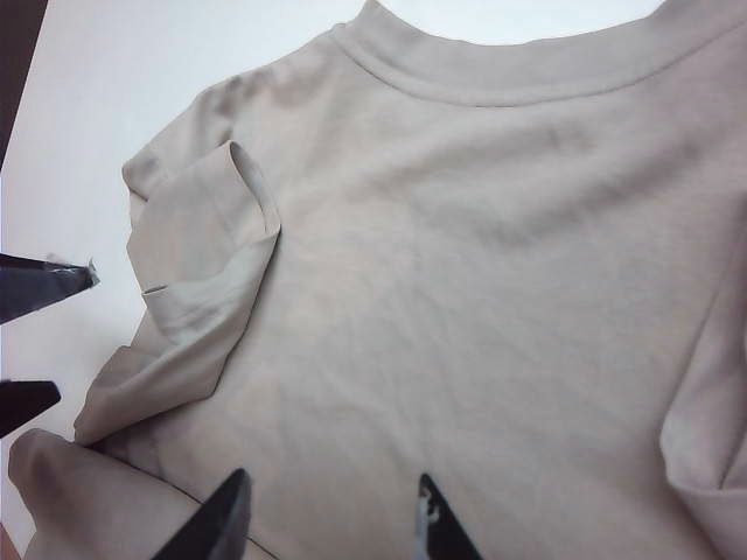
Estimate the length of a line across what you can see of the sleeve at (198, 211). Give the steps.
True span ~ 20.6 cm
Opposite edges: (161, 411), (223, 82)
Span in pixels = sqrt((223 - 161)**2 + (411 - 82)**2) = 335 px
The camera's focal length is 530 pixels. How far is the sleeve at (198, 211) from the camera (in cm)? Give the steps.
Depth = focal length * true span / span in pixels = 530 * 20.6 / 335 = 32.6 cm
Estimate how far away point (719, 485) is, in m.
0.15
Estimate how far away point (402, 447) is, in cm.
22.4
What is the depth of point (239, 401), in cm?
29.6
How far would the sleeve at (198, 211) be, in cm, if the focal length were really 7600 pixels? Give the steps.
Depth = focal length * true span / span in pixels = 7600 * 20.6 / 335 = 467.3 cm
